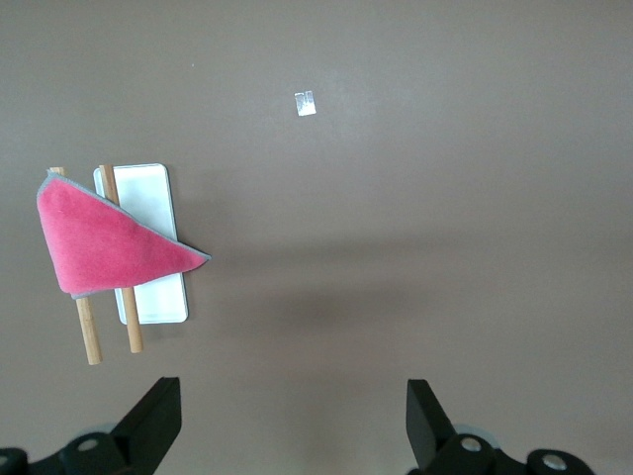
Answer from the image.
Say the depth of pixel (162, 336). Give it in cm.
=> About 60.4 centimetres
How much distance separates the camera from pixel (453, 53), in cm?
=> About 50.8 centimetres
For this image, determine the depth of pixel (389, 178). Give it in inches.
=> About 21.4 inches
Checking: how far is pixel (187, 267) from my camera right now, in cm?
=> About 55.0 centimetres
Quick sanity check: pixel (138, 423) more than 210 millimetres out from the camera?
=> No
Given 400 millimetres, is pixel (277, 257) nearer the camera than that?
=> No
